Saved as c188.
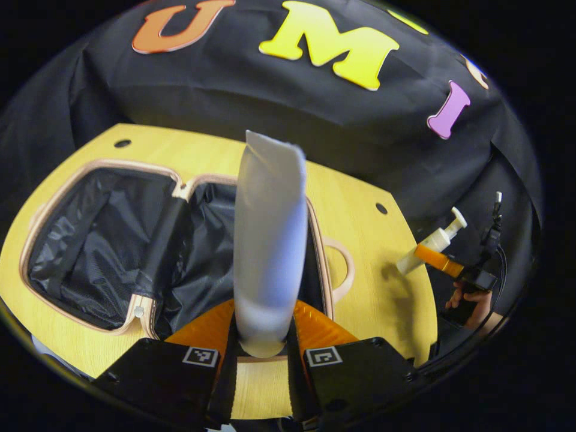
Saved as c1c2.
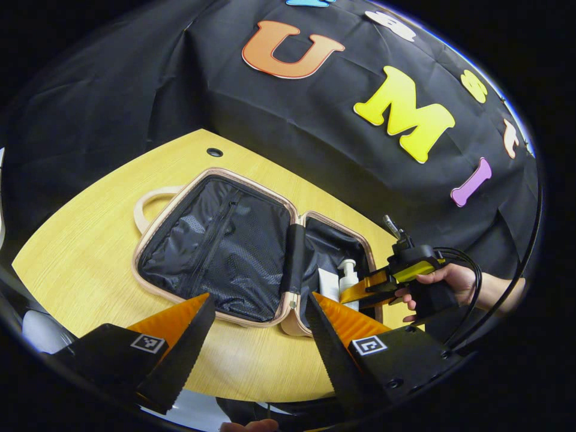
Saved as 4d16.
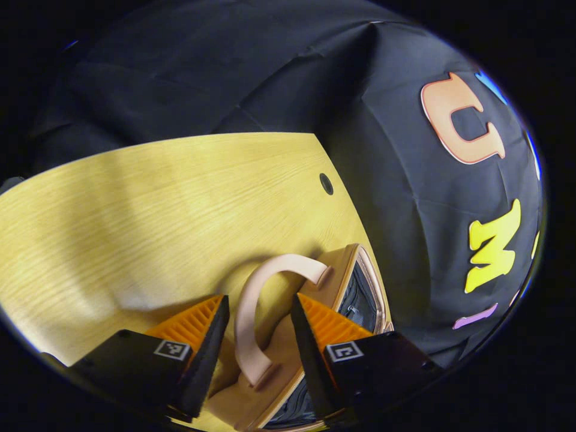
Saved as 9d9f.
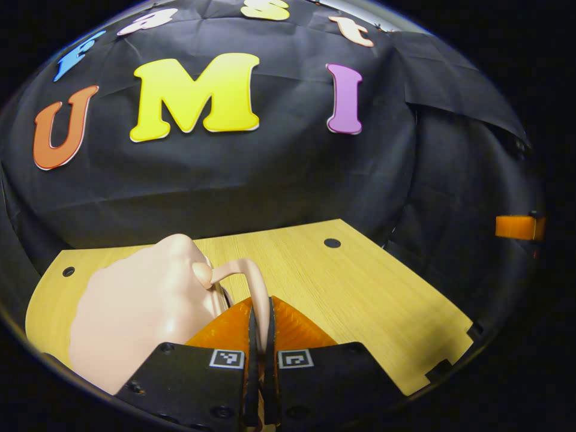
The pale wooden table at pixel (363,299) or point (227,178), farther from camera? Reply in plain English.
point (227,178)
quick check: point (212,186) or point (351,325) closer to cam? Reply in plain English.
point (351,325)
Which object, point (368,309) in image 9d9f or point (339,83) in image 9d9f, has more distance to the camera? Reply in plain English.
It would be point (339,83) in image 9d9f.
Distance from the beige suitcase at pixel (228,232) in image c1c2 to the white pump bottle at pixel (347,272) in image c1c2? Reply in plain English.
Straight line: 273 millimetres.
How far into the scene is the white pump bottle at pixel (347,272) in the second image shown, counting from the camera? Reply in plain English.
392 millimetres from the camera.
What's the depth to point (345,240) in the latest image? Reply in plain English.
Approximately 548 millimetres.
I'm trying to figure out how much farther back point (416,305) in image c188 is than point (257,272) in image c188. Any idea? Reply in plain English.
265 millimetres more distance.
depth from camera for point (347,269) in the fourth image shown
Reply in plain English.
Close to 428 millimetres.
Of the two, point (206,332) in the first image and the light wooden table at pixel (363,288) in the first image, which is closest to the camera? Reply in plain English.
Looks like point (206,332) in the first image.
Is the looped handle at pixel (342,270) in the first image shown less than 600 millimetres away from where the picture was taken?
yep
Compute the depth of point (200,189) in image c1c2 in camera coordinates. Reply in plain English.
Around 323 millimetres.
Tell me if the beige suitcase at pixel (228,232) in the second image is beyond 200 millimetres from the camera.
yep
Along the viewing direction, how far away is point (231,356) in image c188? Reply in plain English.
I'd estimate 63 millimetres.
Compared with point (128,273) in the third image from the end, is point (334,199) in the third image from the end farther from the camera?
yep
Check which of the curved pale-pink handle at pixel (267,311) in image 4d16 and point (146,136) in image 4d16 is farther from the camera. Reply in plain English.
Point (146,136) in image 4d16 is further.
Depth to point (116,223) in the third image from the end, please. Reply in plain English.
224 millimetres.
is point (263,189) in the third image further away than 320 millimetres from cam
nope
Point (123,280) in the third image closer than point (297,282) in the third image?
yep
